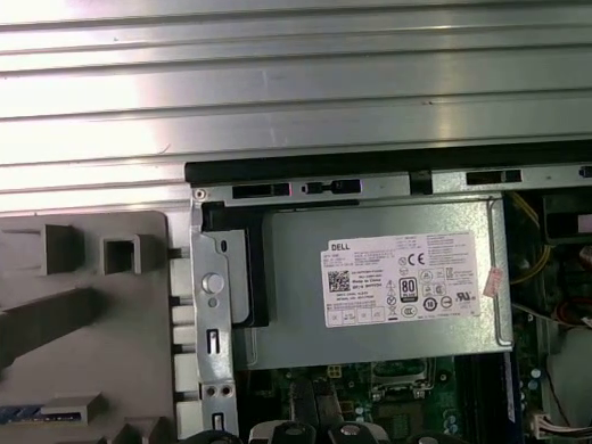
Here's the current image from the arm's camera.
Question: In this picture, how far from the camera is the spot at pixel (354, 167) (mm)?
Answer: Around 213 millimetres.

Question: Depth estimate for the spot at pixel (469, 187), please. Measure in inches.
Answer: Around 8.5 inches.

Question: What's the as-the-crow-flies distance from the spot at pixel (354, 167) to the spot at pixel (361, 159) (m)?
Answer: Around 0.005 metres.

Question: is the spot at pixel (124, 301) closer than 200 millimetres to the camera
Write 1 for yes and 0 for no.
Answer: 0

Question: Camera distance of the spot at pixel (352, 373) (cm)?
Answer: Around 35.9 centimetres.

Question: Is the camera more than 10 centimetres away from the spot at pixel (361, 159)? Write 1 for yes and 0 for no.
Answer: 1

